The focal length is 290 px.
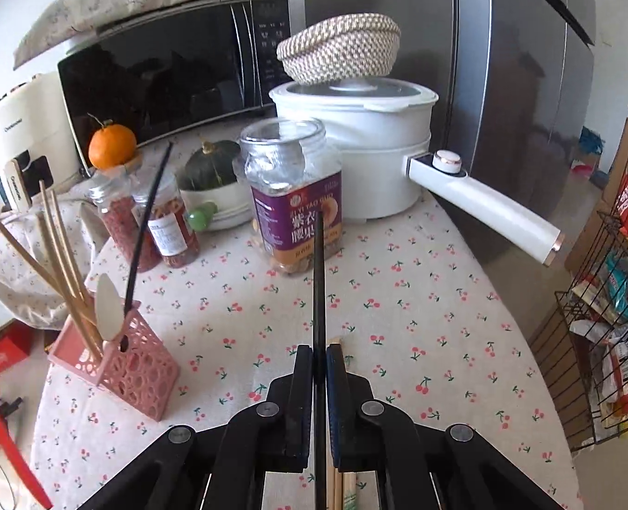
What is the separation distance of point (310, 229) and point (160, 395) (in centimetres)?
23.0

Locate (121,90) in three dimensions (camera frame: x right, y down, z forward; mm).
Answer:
(-343, -304, 362)

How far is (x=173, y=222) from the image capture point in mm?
320

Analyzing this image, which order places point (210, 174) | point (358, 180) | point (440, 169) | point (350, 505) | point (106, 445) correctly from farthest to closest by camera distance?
point (210, 174) > point (358, 180) > point (440, 169) > point (106, 445) > point (350, 505)

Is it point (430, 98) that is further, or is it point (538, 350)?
point (538, 350)

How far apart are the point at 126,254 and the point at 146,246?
3.2cm

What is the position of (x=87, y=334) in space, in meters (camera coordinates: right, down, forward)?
(-0.205, 0.065, 0.190)

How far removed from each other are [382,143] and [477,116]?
0.221 metres

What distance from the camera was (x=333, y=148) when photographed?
286mm

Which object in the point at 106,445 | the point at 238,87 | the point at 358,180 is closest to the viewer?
the point at 106,445

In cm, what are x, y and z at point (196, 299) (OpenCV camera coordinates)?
(-14.0, 5.1, 31.9)

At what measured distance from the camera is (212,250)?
1.252ft

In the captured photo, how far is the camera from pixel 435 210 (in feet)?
1.384

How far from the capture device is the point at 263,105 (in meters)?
0.519

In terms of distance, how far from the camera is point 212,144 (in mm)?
384

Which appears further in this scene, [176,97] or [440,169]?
[176,97]

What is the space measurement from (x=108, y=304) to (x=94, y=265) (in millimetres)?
323

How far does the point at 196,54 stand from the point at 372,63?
0.326 meters

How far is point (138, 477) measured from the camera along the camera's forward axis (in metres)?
0.042

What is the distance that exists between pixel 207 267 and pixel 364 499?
0.317 metres

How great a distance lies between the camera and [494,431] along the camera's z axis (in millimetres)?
177

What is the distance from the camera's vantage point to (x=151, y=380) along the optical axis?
20.5 centimetres

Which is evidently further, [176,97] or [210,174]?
[176,97]
